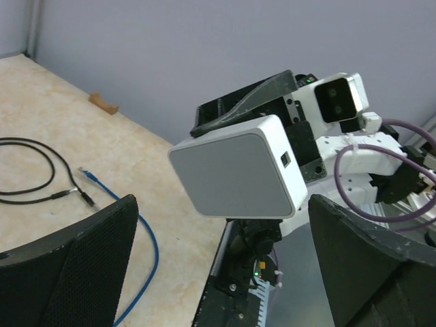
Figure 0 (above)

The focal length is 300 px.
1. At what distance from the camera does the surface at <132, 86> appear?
Roughly 84.4 centimeters
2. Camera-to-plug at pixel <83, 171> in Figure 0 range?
Roughly 61.1 centimeters
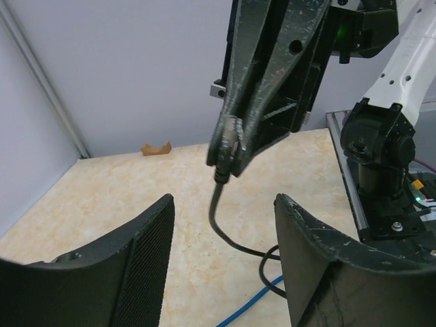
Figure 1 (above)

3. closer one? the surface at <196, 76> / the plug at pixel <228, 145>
The plug at pixel <228, 145>
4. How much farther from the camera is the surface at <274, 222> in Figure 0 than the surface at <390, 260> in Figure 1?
46.3 centimeters
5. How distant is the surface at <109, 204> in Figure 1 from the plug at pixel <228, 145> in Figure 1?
Roughly 55.2 centimeters
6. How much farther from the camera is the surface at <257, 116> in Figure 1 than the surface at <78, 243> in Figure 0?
7.7 centimeters
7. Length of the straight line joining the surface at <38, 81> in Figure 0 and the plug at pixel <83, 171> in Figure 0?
Roughly 33.2 centimeters
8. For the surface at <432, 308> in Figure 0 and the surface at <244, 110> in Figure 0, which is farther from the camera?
The surface at <244, 110> in Figure 0
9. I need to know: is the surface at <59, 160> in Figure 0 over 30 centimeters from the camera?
Yes
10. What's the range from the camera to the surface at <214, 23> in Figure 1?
Roughly 64.6 centimeters
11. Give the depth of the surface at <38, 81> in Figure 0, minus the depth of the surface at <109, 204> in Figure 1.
11.9 centimeters
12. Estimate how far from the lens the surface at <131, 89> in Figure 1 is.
Roughly 77.8 centimeters
